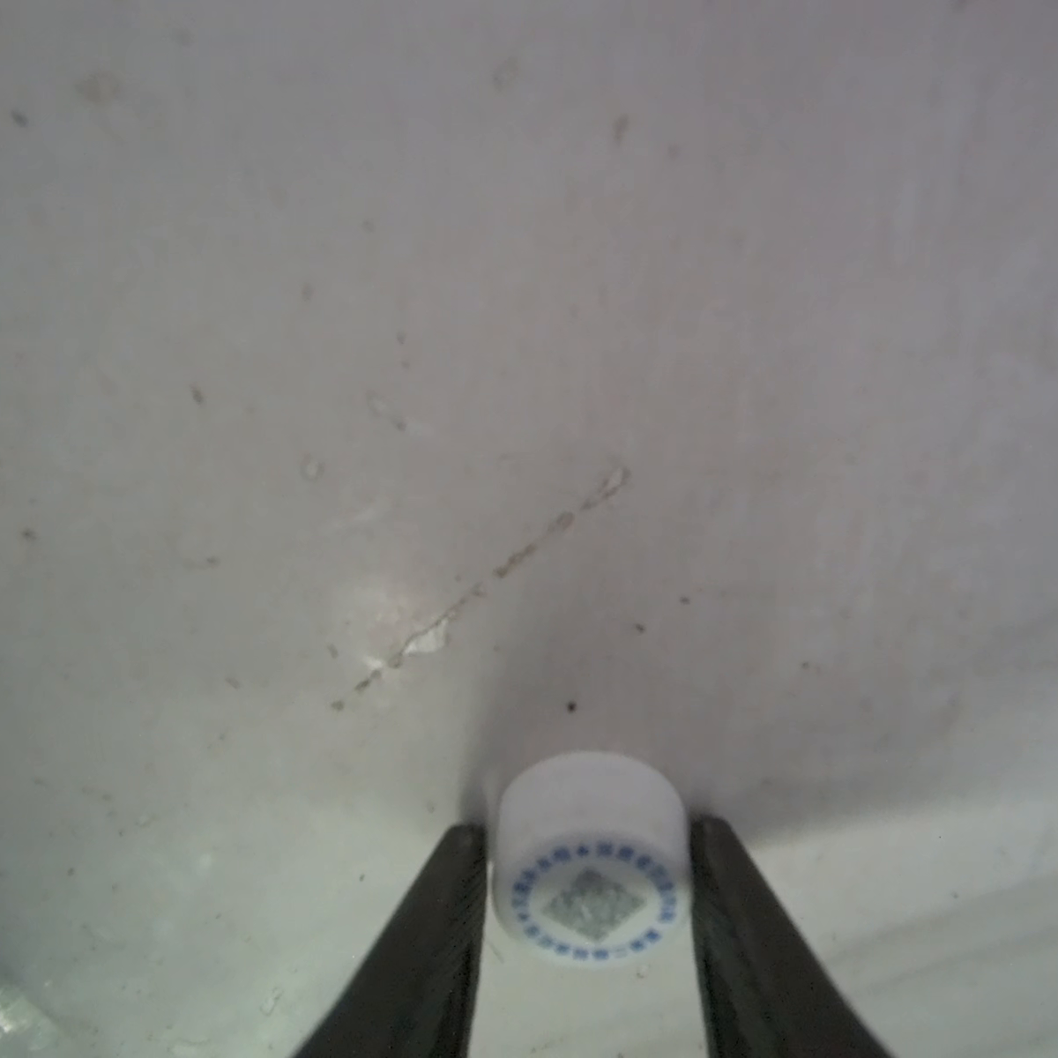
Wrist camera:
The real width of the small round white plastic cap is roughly 2.8 centimetres.
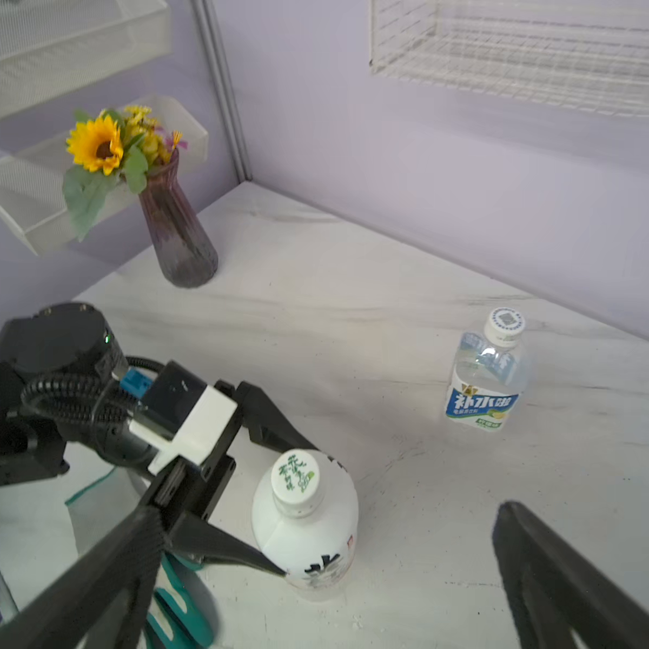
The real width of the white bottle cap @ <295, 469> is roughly 2.7 centimetres.
